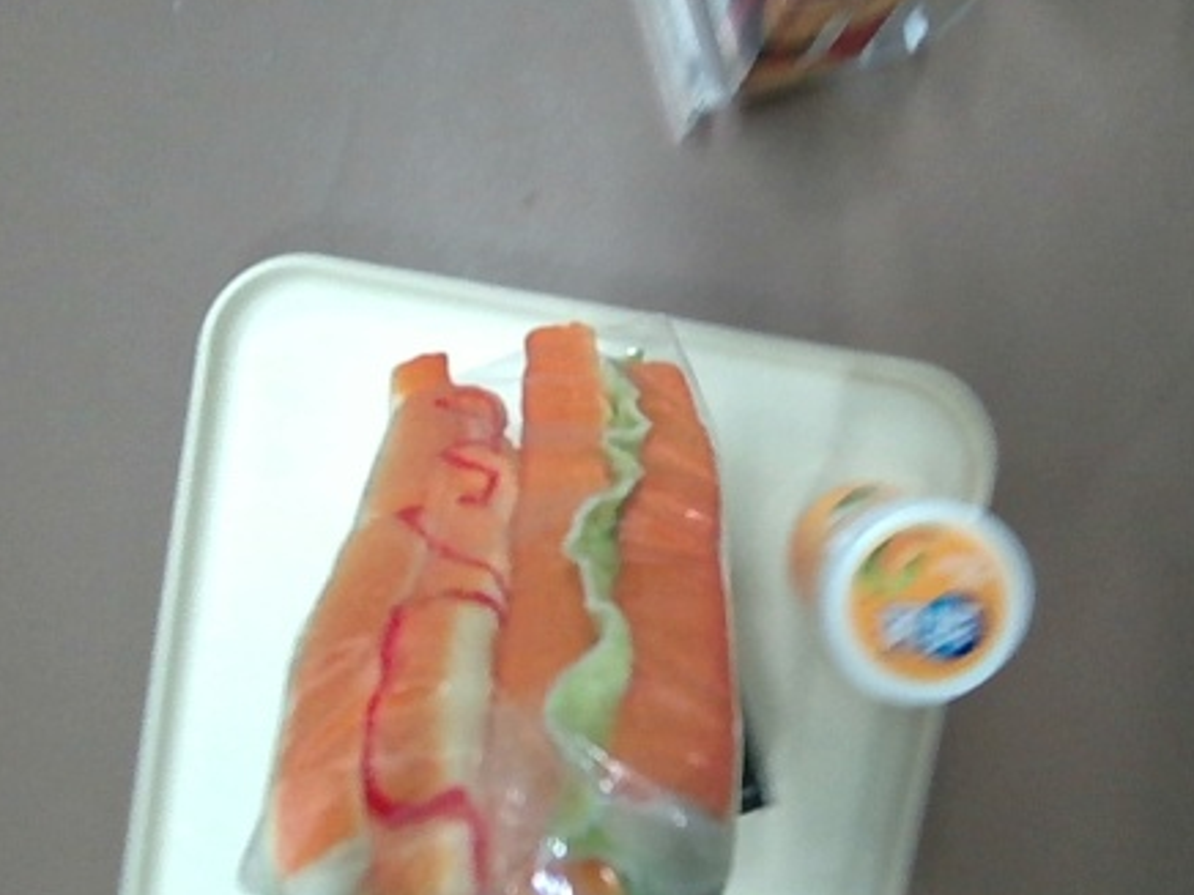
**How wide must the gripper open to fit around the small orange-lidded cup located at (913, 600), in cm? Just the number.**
5.9

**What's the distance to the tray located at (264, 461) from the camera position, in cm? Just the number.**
36.1

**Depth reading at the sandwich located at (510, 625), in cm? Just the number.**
11.3

